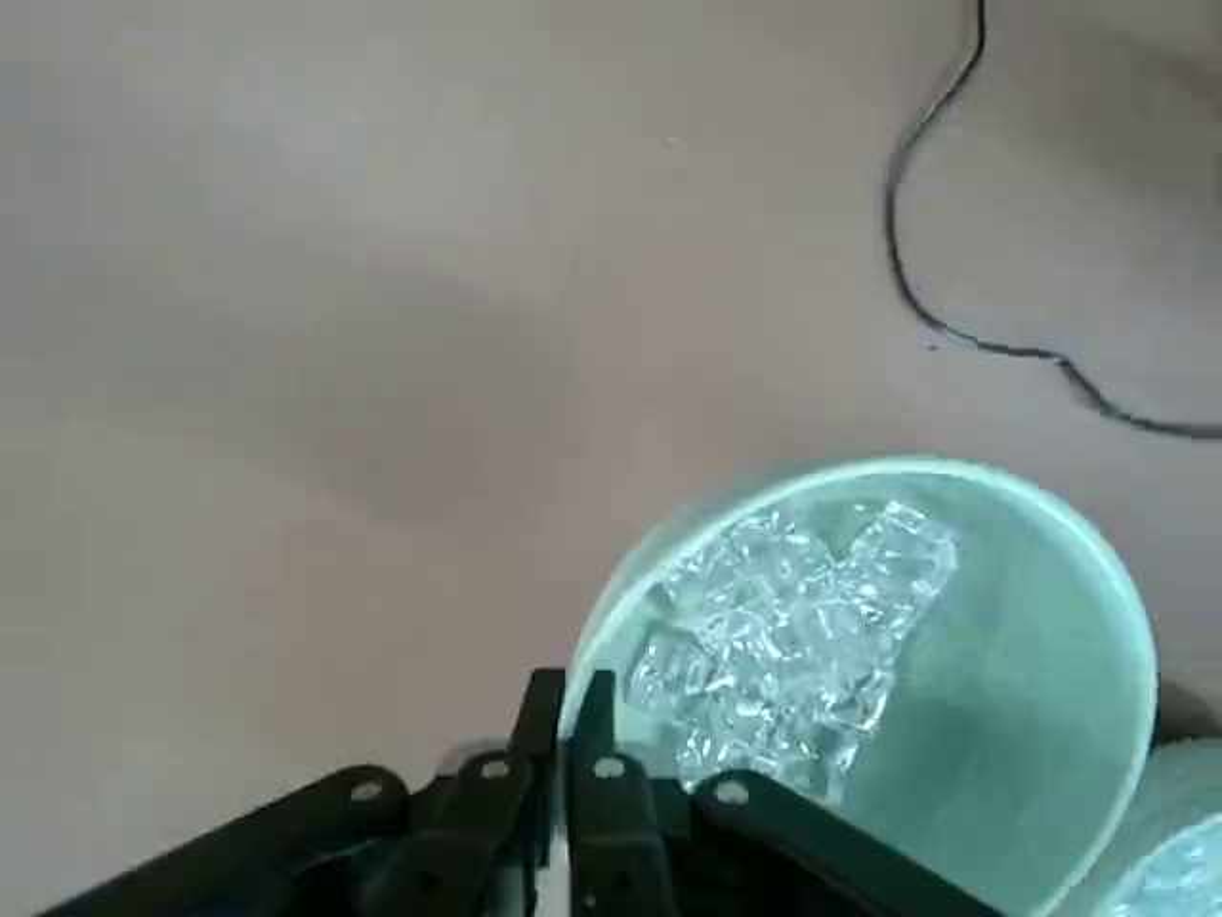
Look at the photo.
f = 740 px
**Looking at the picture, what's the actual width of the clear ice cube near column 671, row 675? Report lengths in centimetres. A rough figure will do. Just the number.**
2

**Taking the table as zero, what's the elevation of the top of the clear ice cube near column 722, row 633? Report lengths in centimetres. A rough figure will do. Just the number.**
22

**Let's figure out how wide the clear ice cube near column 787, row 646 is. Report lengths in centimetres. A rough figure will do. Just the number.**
1

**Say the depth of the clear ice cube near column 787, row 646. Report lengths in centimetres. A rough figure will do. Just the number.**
17

